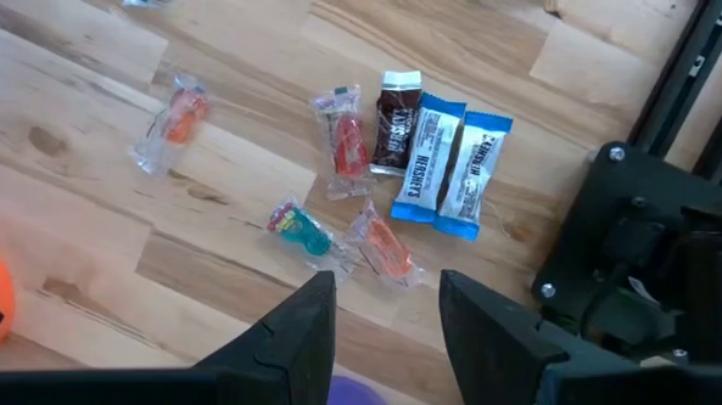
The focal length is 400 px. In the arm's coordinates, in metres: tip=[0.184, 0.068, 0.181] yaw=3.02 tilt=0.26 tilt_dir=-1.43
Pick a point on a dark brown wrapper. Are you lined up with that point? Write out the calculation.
Dark brown wrapper: pixel (393, 118)
Going straight down, the gripper lands at: (387, 215)
Error right in the image ≈ 0.004 m
Error up in the image ≈ 0.071 m
Image right, in the arm's axes = (cos(yaw), sin(yaw)) = (cos(3.02), sin(3.02)) = (-0.993, 0.121)
Image up, in the arm's axes = (-sin(yaw), cos(yaw)) = (-0.121, -0.993)
Move = error right * image right + error up * image up = 0.004 * (-0.993, 0.121) + 0.071 * (-0.121, -0.993) = (-0.013, -0.070) m
Goal = tip + move = (0.184, 0.068) + (-0.013, -0.070) = (0.171, -0.002) m
Length of the move = sqrt((-0.013)^2 + (-0.070)^2) = 0.071 m
Lined up (within 0.02 m)? 0.071 >= 0.02, so no
